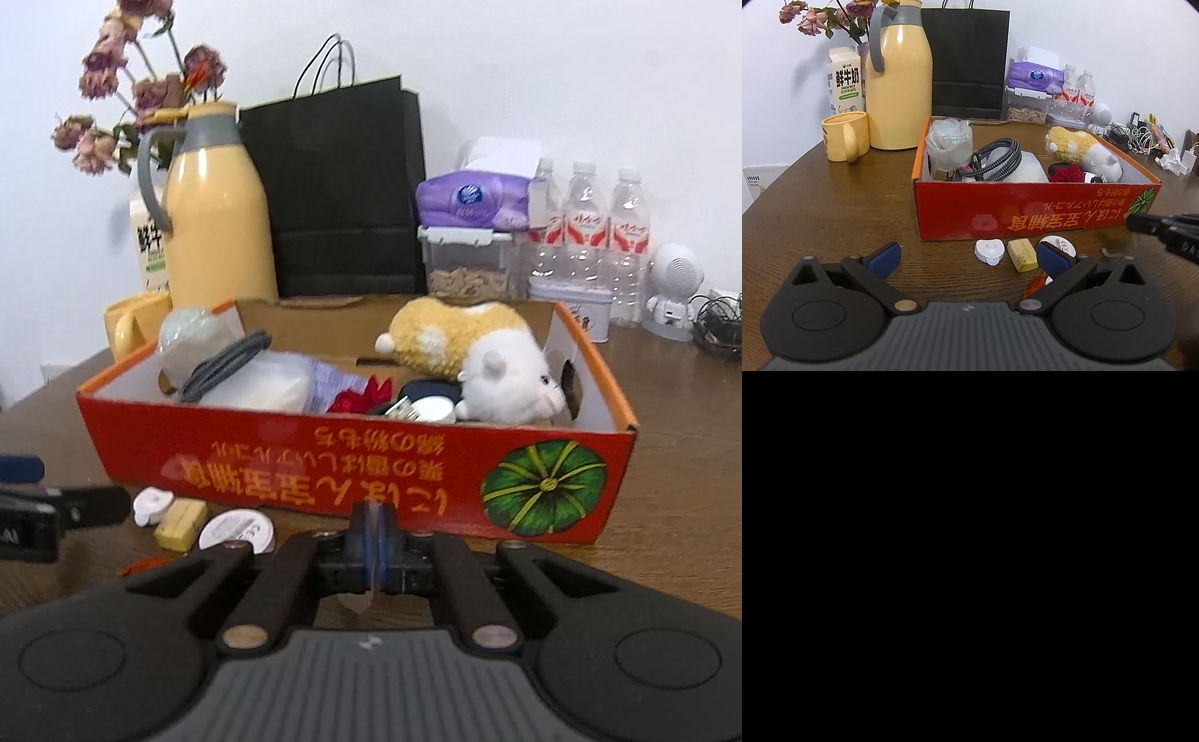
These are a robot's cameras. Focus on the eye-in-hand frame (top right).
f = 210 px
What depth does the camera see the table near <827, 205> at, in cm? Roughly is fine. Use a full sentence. The table near <827, 205> sits 24 centimeters from the camera.
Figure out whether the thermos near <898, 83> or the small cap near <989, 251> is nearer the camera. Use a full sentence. Comparing how far the small cap near <989, 251> and the thermos near <898, 83> are from the camera, the nearer is the small cap.
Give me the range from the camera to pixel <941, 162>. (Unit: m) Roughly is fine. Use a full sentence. The z-distance from the camera to pixel <941, 162> is 0.24 meters.
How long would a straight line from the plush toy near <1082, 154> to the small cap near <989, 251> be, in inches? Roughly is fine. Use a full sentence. The direct distance between the plush toy near <1082, 154> and the small cap near <989, 251> works out to 9 inches.
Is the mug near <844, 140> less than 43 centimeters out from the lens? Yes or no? yes
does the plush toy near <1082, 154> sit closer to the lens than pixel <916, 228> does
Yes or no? no
